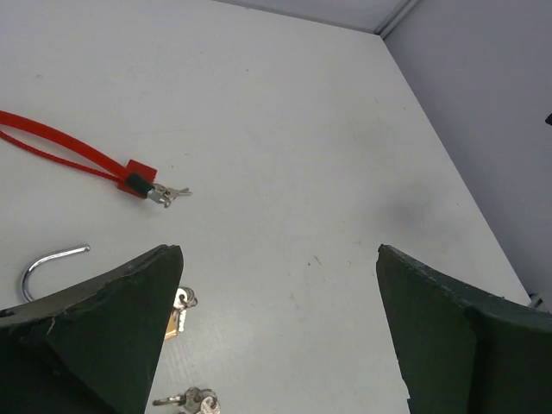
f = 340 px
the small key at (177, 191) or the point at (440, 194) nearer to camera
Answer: small key at (177, 191)
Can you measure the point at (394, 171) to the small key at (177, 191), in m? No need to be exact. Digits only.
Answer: 0.42
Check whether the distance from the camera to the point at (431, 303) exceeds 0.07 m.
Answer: yes
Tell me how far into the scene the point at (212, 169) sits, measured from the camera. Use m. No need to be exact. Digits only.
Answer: 0.43
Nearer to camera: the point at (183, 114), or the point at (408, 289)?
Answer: point at (408, 289)
